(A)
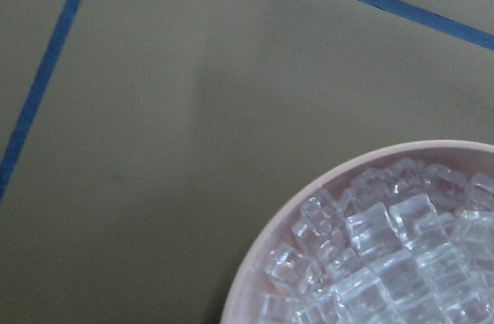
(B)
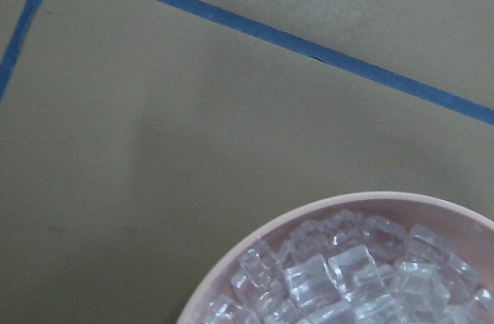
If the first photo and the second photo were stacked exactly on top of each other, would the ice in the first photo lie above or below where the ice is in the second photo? above
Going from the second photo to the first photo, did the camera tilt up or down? down
